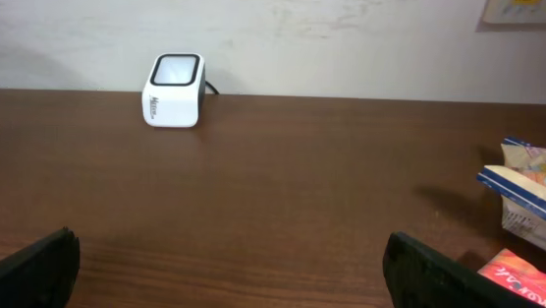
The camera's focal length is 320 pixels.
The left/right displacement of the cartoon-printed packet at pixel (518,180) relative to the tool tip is 24.9cm to the right.
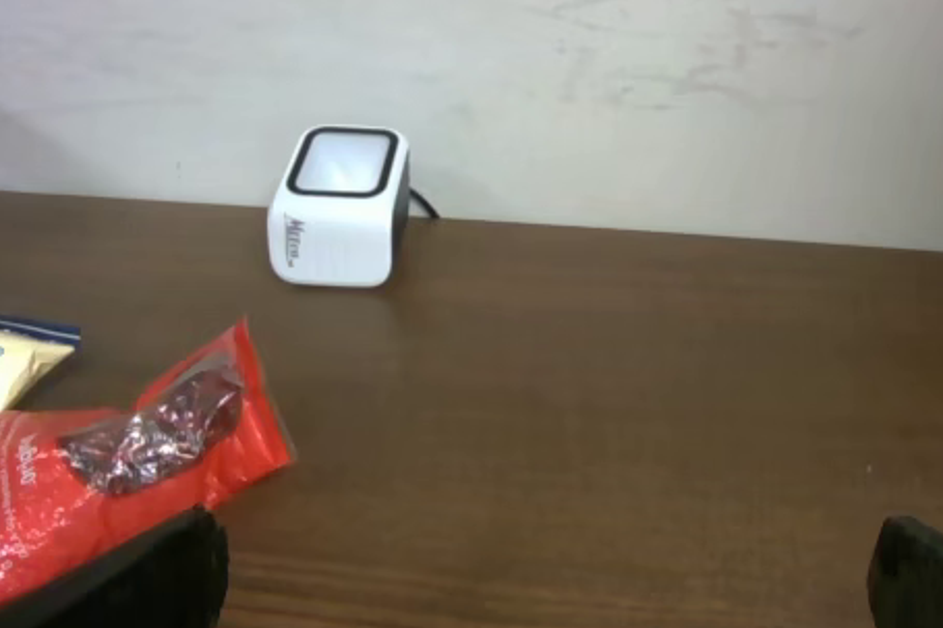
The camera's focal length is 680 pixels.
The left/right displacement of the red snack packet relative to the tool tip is 20.0cm to the left.
